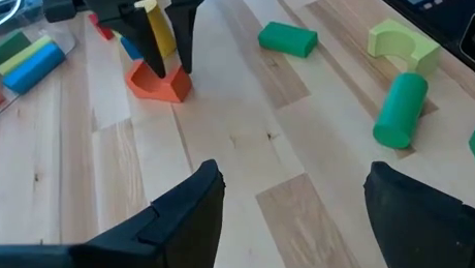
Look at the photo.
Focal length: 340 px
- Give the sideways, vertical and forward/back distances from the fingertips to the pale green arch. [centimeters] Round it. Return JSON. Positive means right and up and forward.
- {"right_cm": 12, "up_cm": 2, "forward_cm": 23}
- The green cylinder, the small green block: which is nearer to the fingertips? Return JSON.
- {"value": "green cylinder"}
